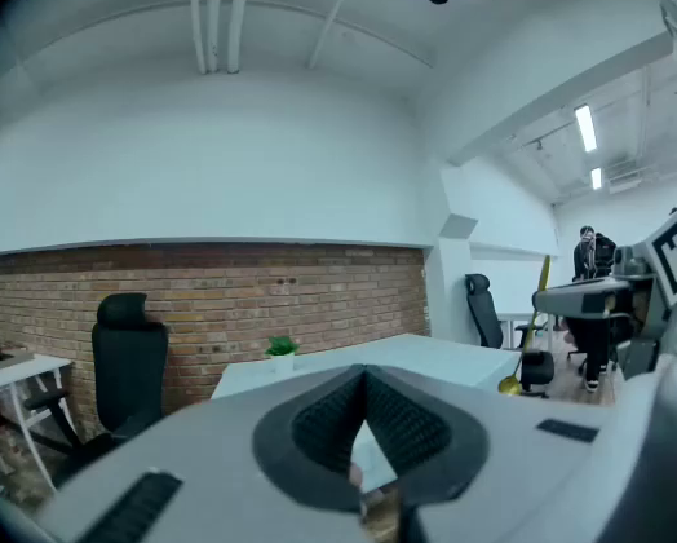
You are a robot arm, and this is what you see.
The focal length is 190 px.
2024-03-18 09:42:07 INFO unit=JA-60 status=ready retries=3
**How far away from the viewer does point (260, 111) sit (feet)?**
3.6

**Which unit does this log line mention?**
JA-60

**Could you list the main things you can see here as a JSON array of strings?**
["gripper", "brick wall", "white tables", "black office chairs", "green plant in a white pot", "gold-coloured spoon", "robotic equipment", "person", "ceiling lights", "ceiling pipes"]

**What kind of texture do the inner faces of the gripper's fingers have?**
They have a dark, textured surface with a fine repeating grid-like pattern.

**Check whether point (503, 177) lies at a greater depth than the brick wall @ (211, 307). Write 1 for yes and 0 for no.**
1

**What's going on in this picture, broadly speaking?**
A gripper is seen up close in a bright white office or workshop with tables, black chairs, a partly brick wall, and a person standing in the background near some equipment.

